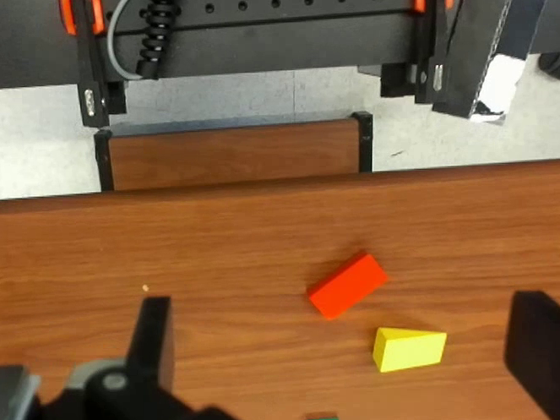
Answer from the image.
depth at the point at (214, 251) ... 501mm
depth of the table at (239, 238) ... 500mm
